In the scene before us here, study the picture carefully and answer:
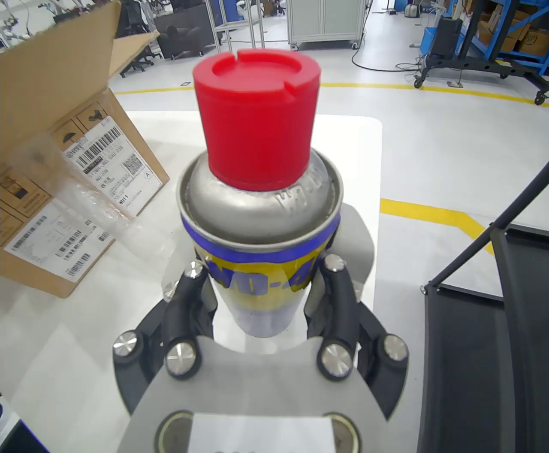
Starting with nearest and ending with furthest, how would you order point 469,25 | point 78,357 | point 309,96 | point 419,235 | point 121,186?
point 309,96, point 78,357, point 121,186, point 419,235, point 469,25

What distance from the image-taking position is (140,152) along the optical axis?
0.30 metres

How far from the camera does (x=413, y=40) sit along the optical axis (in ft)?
8.32

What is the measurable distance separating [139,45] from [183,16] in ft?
13.06

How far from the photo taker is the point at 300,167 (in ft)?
0.22

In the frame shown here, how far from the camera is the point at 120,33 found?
2850 mm

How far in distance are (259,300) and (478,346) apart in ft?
3.16

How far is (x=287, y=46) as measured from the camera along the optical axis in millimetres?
2906

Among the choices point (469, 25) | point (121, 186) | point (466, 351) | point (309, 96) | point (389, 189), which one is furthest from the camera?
point (469, 25)

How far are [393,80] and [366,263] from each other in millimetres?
2542

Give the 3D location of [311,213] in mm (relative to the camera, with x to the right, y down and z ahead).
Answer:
(15, -2, 71)

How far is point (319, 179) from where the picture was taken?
7.5 cm

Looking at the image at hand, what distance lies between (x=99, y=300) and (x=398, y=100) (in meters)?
2.23

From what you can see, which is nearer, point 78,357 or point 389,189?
point 78,357

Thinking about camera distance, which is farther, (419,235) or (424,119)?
(424,119)

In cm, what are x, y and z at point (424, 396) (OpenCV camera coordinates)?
(48.7, 55.2, 56.9)

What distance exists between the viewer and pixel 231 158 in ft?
0.20

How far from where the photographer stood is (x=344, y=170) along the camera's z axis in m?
0.32

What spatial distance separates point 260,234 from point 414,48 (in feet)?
12.01

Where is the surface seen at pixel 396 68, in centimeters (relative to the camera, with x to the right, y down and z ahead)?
(137.1, -159.3, 204.3)

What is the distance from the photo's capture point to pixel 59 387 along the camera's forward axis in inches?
7.66

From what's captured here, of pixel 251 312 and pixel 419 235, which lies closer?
pixel 251 312

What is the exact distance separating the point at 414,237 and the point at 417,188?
1.095 ft
